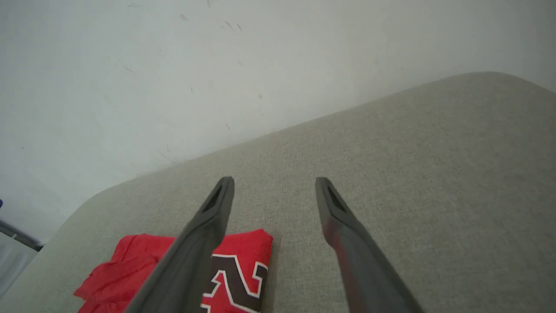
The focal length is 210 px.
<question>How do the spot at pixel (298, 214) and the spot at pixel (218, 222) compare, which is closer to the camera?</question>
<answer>The spot at pixel (218, 222).</answer>
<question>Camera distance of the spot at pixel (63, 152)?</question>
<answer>Approximately 737 millimetres.</answer>
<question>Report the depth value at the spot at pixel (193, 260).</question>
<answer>Approximately 64 millimetres.</answer>
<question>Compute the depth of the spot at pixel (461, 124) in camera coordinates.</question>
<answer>Approximately 262 millimetres.</answer>
